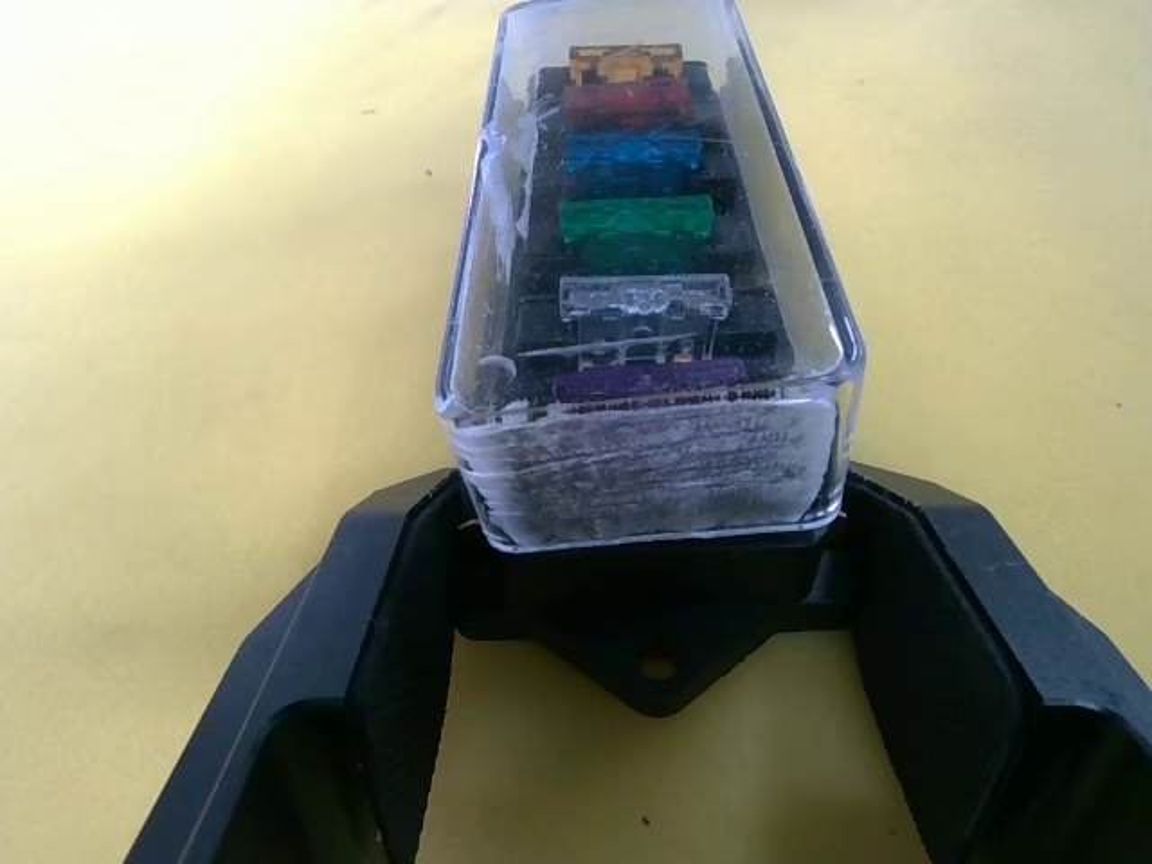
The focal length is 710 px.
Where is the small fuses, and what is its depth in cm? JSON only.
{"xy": [634, 218], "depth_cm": 9.7}
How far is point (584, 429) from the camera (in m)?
0.068
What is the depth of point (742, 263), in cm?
8.6
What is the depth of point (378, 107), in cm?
19.9
